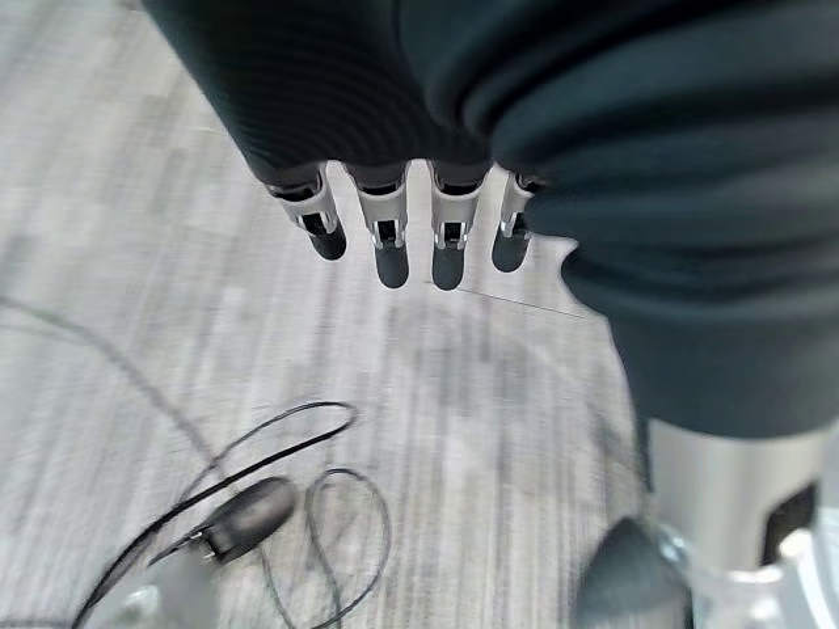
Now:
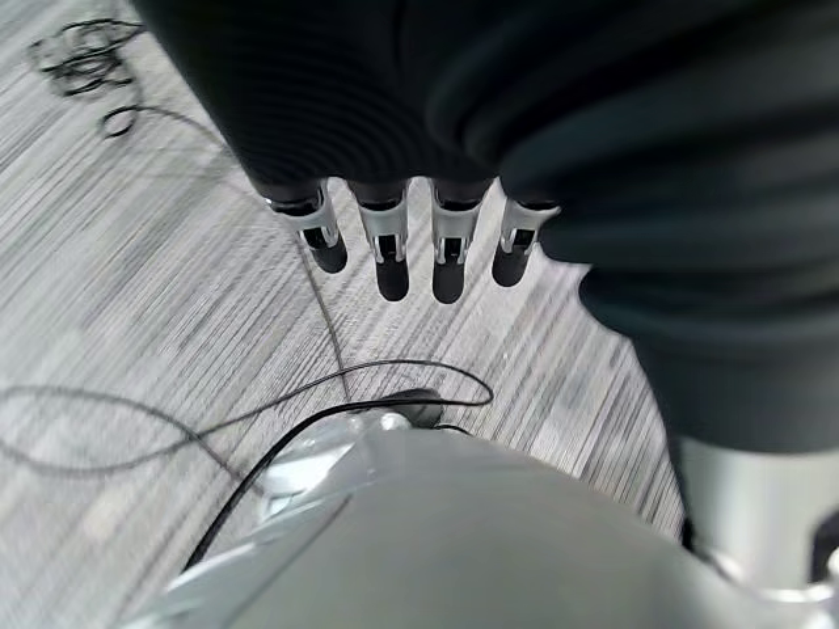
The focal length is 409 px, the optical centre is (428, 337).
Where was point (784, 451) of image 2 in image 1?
on the gripper
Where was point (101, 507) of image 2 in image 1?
out of view
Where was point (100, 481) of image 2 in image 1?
out of view
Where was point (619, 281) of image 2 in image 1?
on the gripper
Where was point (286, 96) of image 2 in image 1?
on the gripper
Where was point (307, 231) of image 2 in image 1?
on the gripper
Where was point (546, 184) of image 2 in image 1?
on the gripper
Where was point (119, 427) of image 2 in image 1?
out of view
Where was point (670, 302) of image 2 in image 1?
on the gripper
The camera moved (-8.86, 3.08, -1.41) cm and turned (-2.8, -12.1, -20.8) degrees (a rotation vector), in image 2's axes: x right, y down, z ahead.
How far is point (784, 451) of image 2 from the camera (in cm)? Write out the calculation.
In image 1: it moves with the camera, so can't triangulate
Depth ≈ 7.6 cm
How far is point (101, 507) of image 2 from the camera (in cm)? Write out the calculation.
In image 1: out of view, so can't triangulate
Depth ≈ 49.1 cm
